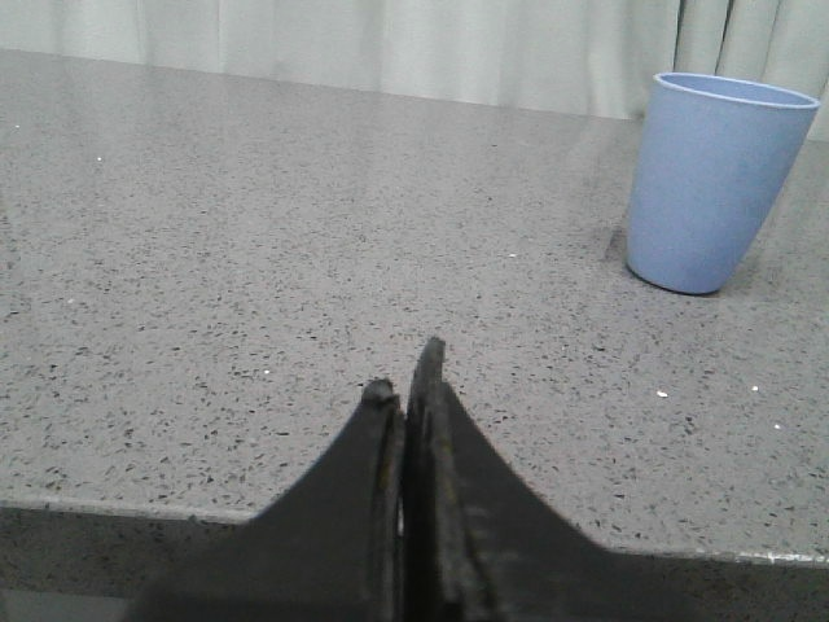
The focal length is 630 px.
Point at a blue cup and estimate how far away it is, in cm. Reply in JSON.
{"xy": [711, 182], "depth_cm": 31.3}
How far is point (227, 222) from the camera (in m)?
0.374
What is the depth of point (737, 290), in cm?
36.5
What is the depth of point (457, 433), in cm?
9.7
